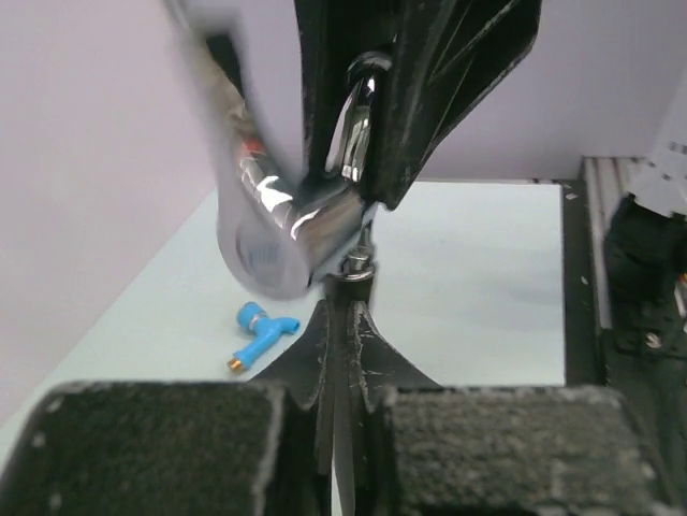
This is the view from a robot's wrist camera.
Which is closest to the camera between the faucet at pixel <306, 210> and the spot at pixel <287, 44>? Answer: the faucet at pixel <306, 210>
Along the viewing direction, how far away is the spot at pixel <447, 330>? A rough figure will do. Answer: approx. 54cm
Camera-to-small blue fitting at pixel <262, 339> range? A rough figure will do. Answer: approx. 57cm
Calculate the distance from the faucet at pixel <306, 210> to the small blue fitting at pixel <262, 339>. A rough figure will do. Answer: approx. 48cm
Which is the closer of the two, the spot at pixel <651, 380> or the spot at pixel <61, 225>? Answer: the spot at pixel <651, 380>
